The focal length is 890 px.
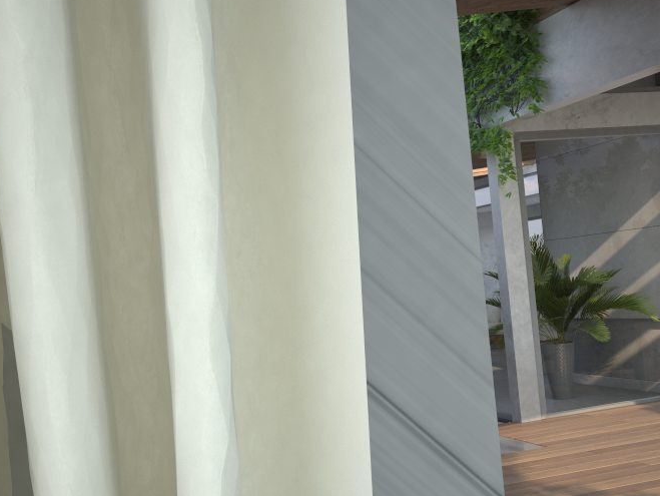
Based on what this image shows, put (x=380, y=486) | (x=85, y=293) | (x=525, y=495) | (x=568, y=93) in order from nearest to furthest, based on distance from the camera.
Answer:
(x=85, y=293), (x=380, y=486), (x=525, y=495), (x=568, y=93)

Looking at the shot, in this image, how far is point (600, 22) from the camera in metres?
6.85

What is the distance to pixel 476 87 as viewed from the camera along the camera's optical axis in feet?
27.1

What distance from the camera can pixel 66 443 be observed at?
52cm

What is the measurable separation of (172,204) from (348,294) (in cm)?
13

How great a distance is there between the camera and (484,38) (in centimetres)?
751

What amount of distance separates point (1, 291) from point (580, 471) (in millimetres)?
6008

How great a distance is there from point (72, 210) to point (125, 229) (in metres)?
0.10

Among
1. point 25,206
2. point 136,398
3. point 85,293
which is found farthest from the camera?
point 136,398

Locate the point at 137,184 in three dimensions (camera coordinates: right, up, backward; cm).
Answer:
(-14, 5, -64)

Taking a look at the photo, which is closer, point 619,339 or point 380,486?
point 380,486

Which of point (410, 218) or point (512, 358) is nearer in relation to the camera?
point (410, 218)

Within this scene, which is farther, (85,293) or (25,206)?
(85,293)

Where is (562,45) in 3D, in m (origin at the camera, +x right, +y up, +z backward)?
(1.83, 1.59, -7.27)

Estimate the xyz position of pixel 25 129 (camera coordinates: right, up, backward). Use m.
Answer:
(-0.18, 0.07, -0.51)

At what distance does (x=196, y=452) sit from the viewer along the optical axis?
538 millimetres

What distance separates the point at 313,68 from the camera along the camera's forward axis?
2.04ft

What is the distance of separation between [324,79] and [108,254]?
7.7 inches

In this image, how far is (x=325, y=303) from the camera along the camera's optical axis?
2.03ft

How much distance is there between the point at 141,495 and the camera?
0.64 meters

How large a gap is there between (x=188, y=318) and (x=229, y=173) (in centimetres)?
15

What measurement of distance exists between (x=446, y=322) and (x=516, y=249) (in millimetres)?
7676

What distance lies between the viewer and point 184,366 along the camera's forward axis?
0.54 metres
